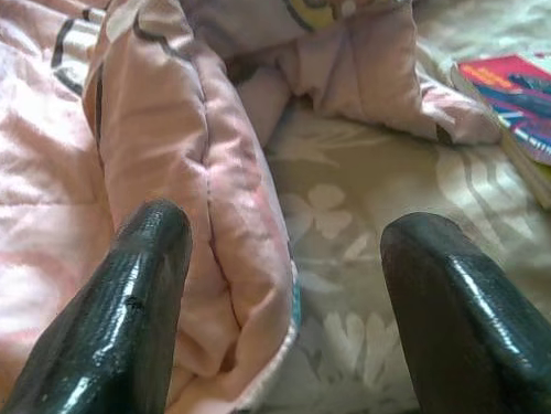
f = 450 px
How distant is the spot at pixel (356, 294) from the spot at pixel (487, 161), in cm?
11.5
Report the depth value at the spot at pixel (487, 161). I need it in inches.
10.5
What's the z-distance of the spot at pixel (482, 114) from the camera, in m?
0.272
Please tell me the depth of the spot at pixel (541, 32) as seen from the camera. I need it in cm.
36.3
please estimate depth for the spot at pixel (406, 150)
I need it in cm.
27.8
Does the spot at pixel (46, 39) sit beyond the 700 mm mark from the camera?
No.
